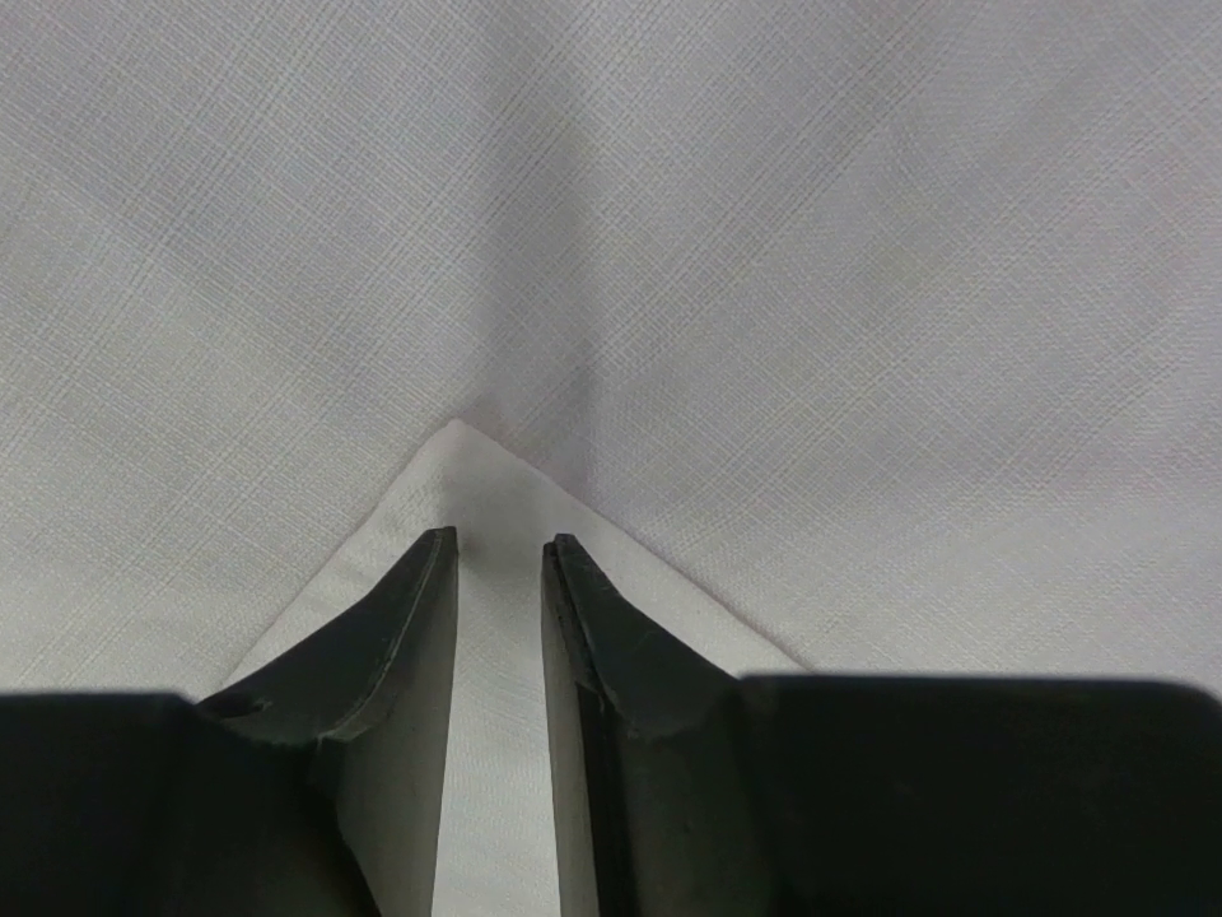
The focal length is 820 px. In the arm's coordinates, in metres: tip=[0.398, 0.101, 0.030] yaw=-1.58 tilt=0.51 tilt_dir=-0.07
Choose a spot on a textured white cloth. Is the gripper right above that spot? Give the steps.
Textured white cloth: at (845, 269)
Spot straight below the gripper: (494, 524)
Offset right in the picture ≈ 0.062 m
Offset up in the picture ≈ 0.049 m
Picture right, in the arm's axes = (cos(yaw), sin(yaw)) = (cos(-1.58), sin(-1.58)) = (-0.009, -1.000)
Picture up, in the arm's axes = (-sin(yaw), cos(yaw)) = (1.000, -0.009)
Move = offset right × picture right + offset up × picture up = 0.062 × (-0.009, -1.000) + 0.049 × (1.000, -0.009) = (0.048, -0.062) m
Target = tip + move = (0.398, 0.101) + (0.048, -0.062) = (0.446, 0.039) m
Distance to move = √(0.048² + (-0.062)²) = 0.078 m
Lined up (within 0.02 m)? 0.078 ≥ 0.02, so no
